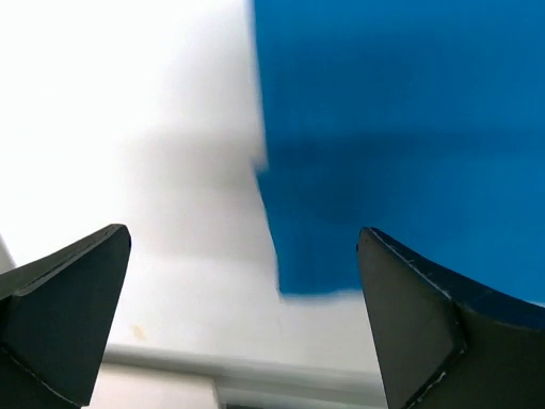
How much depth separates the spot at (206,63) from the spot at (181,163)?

4 cm behind.

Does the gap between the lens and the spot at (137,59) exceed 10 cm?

Yes

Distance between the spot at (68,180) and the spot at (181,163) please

approx 8 cm

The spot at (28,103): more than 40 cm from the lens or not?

No

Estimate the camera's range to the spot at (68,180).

Roughly 27 cm.

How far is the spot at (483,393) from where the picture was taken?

7 cm or so.

